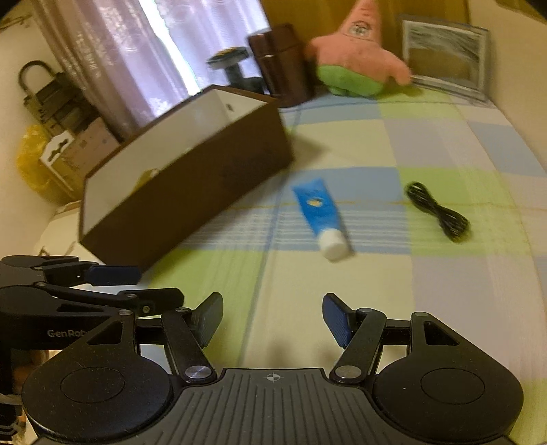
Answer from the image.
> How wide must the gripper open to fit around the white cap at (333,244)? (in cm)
3.0
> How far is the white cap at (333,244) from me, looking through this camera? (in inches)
10.2
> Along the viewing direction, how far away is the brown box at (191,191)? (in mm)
334
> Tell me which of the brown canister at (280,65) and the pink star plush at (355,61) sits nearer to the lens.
pink star plush
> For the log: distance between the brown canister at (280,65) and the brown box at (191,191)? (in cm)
35.2
